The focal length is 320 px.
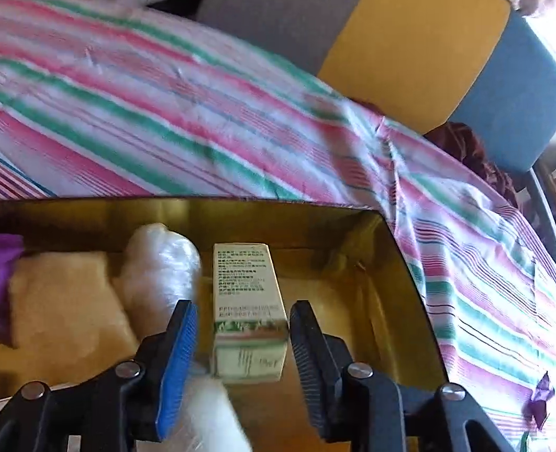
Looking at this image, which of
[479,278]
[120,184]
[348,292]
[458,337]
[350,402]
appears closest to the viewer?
[350,402]

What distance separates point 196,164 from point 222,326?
149mm

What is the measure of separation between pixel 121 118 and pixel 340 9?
27.42 inches

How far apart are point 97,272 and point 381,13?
2.759 ft

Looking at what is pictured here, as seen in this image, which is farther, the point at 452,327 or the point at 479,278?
the point at 479,278

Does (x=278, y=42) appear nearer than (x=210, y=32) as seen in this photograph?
No

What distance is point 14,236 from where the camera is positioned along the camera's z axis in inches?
4.62

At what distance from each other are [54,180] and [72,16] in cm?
27.7

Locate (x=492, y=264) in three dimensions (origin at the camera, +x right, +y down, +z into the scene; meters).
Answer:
(0.280, 0.050, 0.347)

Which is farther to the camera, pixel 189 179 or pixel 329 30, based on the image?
pixel 329 30

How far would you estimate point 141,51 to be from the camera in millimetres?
285

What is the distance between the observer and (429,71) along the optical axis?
718 millimetres

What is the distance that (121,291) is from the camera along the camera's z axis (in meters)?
0.135

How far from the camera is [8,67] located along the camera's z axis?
20.8 cm

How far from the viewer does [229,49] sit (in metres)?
0.329

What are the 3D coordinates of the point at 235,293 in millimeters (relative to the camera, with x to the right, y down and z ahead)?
(-18, 29, 137)

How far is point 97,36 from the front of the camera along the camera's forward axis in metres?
0.275

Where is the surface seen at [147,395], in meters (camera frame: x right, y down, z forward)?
(-0.032, 0.044, 0.069)

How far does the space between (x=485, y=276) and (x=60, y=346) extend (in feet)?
1.350

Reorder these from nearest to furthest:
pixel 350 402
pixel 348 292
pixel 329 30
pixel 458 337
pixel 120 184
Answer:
pixel 350 402
pixel 120 184
pixel 348 292
pixel 458 337
pixel 329 30

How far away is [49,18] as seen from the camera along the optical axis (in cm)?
26.6

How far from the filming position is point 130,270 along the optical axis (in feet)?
0.461

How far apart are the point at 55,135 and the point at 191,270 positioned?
6.42 inches
